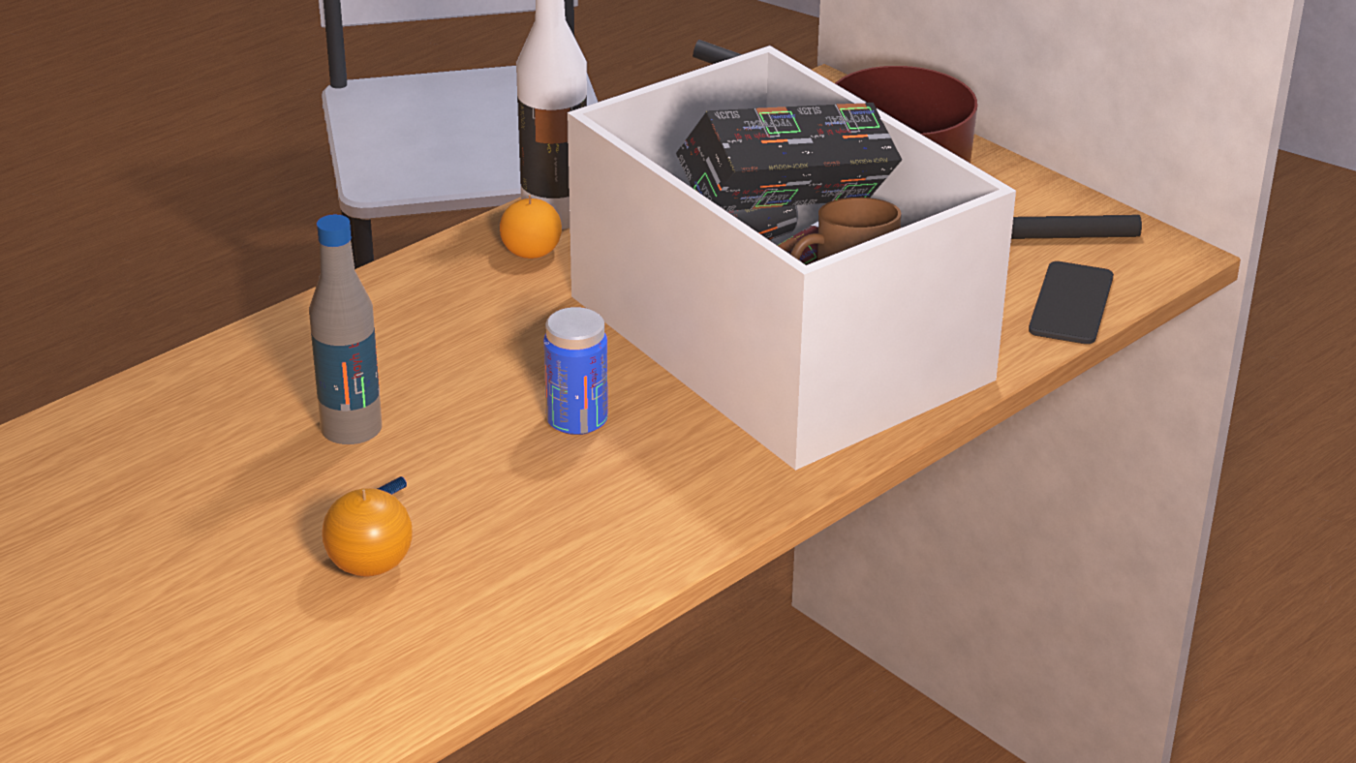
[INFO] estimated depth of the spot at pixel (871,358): 7.2 feet.
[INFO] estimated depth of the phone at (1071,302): 8.0 feet.
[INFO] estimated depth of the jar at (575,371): 7.2 feet.
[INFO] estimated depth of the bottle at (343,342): 7.1 feet.
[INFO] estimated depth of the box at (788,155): 7.3 feet.
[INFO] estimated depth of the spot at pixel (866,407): 7.3 feet.
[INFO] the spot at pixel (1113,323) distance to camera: 7.9 feet.
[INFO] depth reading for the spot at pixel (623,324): 7.8 feet.
